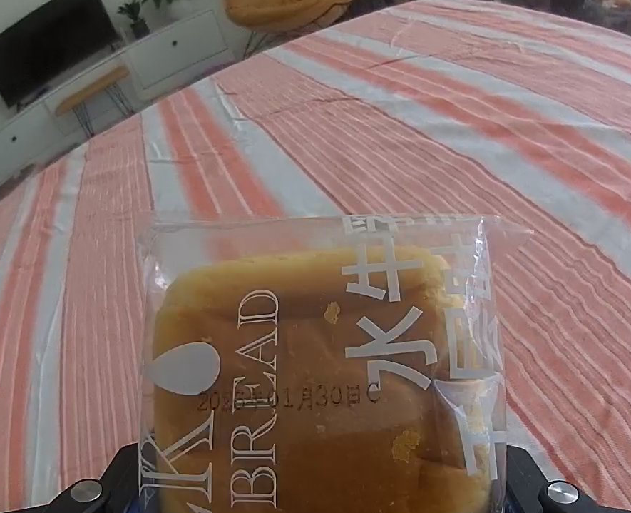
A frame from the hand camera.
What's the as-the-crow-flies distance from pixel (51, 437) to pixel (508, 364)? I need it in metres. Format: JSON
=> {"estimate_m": 0.220}
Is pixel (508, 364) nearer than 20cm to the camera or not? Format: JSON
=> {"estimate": true}
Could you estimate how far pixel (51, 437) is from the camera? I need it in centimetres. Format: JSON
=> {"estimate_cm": 18.6}
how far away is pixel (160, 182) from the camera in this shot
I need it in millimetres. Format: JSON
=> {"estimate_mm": 355}
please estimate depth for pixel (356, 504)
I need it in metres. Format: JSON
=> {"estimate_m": 0.075}
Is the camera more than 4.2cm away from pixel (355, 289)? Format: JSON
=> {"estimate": true}
